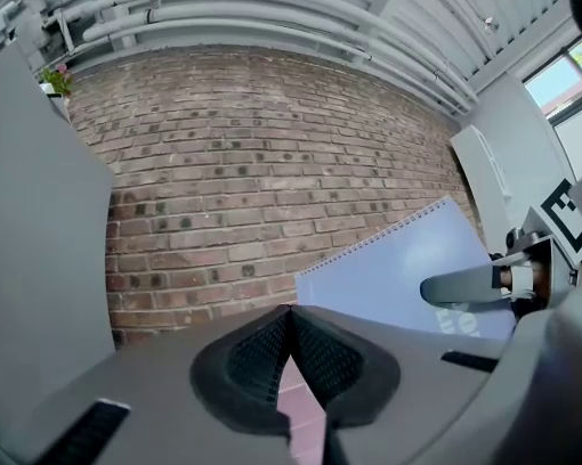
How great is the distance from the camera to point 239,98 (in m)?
0.648

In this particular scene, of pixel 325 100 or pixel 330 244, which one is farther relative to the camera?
pixel 325 100

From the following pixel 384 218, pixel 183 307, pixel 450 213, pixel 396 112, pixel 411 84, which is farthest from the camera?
pixel 411 84

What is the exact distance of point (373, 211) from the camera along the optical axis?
2.353ft

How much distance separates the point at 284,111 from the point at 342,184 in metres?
0.443

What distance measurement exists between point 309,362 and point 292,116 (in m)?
0.870

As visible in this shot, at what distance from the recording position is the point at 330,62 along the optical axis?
93.7cm

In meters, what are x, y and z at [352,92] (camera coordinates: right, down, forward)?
(0.401, -0.912, 0.890)

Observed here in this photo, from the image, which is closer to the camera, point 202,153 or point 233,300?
point 233,300

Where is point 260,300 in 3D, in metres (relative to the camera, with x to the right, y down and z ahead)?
(-0.095, 0.214, 0.524)

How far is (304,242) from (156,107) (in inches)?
33.87

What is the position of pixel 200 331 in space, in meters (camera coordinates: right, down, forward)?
(-0.045, 0.049, 0.074)

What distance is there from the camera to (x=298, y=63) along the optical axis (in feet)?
2.715

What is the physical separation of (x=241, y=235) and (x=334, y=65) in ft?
4.606

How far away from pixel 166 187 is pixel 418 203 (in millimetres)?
1187

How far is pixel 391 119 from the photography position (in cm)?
95.1

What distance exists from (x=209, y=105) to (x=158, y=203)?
1.578ft

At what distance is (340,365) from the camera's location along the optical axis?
0.213 feet

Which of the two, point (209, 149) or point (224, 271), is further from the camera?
point (209, 149)

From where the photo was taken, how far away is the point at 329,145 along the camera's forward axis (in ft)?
2.373

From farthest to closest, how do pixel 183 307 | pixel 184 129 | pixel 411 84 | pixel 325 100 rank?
pixel 411 84, pixel 325 100, pixel 184 129, pixel 183 307

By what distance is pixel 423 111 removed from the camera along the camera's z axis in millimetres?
1200

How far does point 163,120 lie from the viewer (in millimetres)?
534
